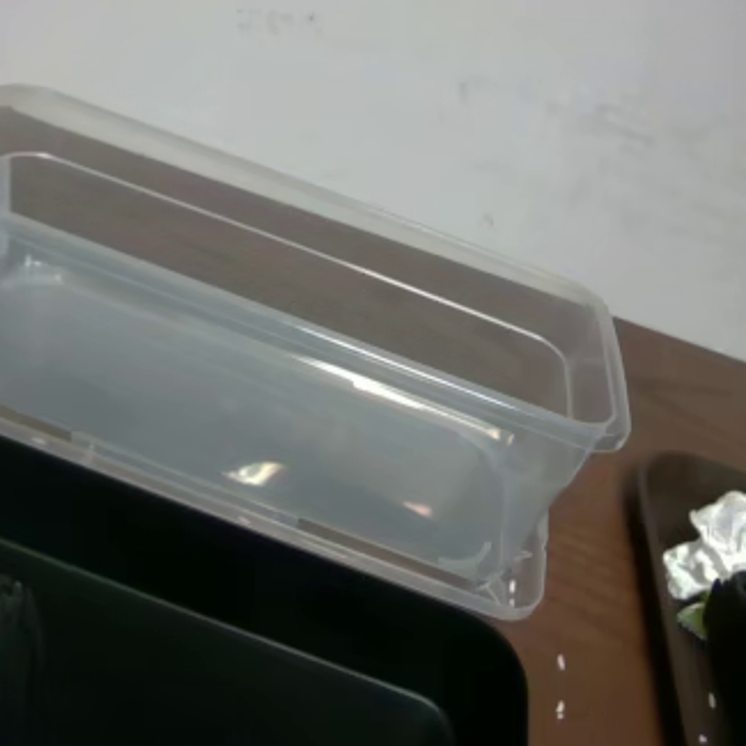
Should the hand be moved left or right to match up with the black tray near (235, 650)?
left

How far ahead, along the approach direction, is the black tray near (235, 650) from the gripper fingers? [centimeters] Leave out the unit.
12.3

